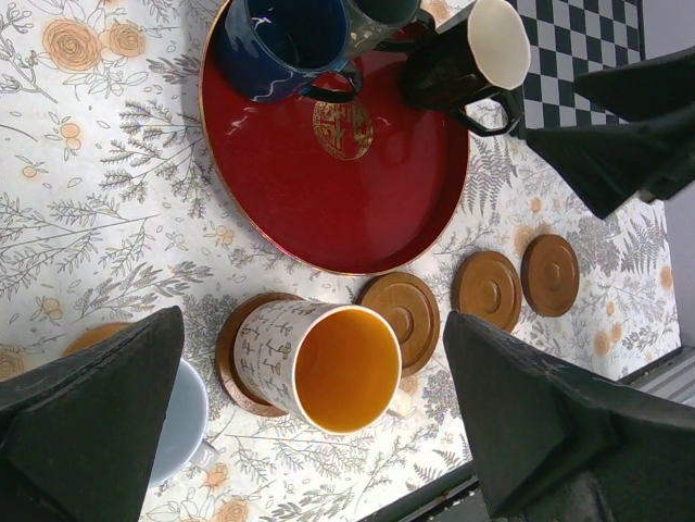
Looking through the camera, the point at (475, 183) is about 57 centimetres away.
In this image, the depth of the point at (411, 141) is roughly 51 centimetres.
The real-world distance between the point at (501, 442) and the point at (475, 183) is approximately 50 centimetres.
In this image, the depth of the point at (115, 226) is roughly 35 centimetres.
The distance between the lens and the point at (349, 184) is 47 centimetres.
